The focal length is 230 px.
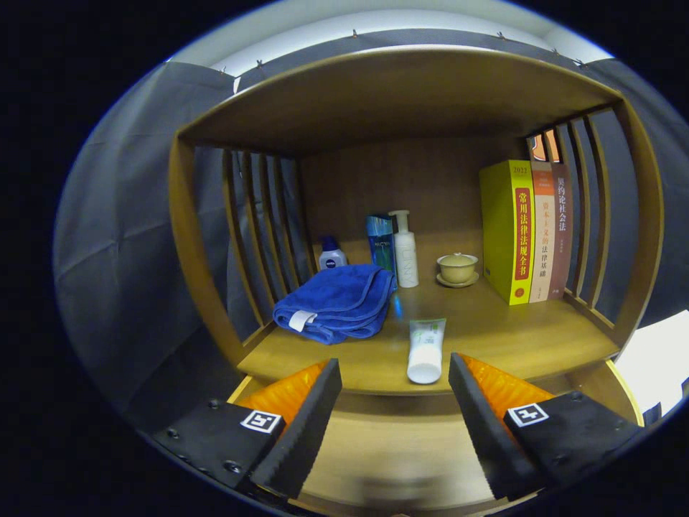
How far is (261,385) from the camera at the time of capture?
0.29 m

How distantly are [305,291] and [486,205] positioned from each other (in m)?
0.40

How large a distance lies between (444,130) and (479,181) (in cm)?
14.9

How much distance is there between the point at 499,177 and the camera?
311mm

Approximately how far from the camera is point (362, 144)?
1.577 ft

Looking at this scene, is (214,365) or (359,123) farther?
(214,365)

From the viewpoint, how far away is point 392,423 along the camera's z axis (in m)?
0.26

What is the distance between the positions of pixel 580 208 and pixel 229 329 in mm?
570

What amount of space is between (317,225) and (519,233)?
0.43 metres

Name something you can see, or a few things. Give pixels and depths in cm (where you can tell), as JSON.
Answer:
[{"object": "open drawer", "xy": [387, 452]}, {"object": "small white bottle", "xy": [331, 255], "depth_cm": 52.2}, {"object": "white pump bottle", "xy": [405, 250], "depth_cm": 46.4}, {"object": "folded blue towel", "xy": [336, 301], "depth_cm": 34.2}, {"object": "wooden countertop", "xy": [530, 337], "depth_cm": 22.1}, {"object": "saucer", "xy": [457, 283], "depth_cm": 42.1}]

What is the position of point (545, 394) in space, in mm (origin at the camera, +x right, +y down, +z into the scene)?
(84, 70, 56)

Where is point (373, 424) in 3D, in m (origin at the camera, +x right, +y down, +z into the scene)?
(0.027, 0.283, 0.267)

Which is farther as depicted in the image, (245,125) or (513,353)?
(245,125)

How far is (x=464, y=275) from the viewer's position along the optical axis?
40.8 centimetres

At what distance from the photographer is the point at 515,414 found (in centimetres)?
4.7

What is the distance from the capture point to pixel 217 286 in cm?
79.1

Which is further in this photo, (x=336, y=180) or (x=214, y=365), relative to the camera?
(x=214, y=365)

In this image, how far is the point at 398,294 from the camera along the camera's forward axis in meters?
0.45
